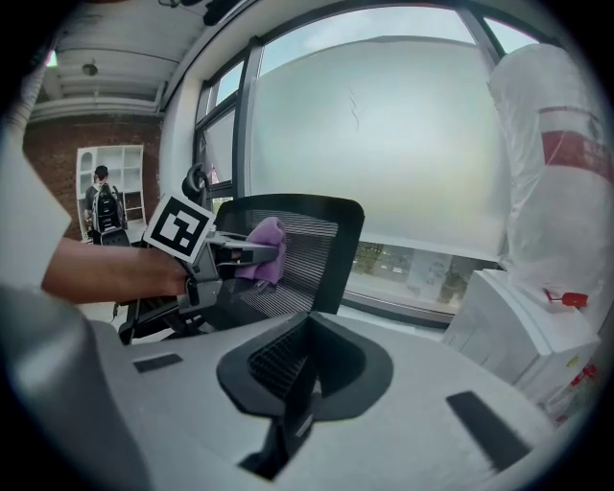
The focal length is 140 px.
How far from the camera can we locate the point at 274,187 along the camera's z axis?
93.5 centimetres

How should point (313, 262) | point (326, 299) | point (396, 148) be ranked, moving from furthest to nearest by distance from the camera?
point (396, 148)
point (313, 262)
point (326, 299)

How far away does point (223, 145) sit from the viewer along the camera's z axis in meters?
1.160

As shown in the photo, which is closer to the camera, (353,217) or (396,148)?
(353,217)

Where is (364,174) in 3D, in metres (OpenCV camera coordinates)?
(0.271, -0.339, 0.650)

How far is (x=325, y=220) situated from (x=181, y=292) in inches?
10.20

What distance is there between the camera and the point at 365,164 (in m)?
0.634

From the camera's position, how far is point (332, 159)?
0.705 m

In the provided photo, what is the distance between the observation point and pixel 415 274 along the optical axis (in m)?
0.653

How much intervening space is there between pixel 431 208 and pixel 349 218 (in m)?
0.600

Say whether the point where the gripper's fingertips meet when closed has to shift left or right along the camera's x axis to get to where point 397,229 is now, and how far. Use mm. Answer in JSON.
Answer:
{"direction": "right", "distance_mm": 436}

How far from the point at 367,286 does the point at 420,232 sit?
1.366ft

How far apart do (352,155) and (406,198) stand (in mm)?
336

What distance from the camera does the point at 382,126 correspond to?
0.539m

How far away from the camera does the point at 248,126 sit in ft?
2.876

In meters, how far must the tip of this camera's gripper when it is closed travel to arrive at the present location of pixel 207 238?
0.166

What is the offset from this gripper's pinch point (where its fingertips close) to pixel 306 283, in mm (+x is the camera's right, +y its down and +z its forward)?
(3, 15, 132)

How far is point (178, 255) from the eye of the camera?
143 millimetres

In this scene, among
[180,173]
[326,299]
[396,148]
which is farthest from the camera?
[180,173]

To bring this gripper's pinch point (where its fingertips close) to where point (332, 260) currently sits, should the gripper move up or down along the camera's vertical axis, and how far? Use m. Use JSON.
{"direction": "up", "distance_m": 0.026}

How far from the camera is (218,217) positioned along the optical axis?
1.455ft

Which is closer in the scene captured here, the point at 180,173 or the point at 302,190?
the point at 302,190

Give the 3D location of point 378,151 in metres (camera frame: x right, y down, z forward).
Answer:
(0.331, -0.433, 0.587)

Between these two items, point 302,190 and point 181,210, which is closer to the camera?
point 181,210

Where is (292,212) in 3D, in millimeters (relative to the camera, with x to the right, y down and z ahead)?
(-34, -61, 286)

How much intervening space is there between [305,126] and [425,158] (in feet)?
2.177

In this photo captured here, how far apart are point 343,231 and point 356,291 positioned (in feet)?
2.335
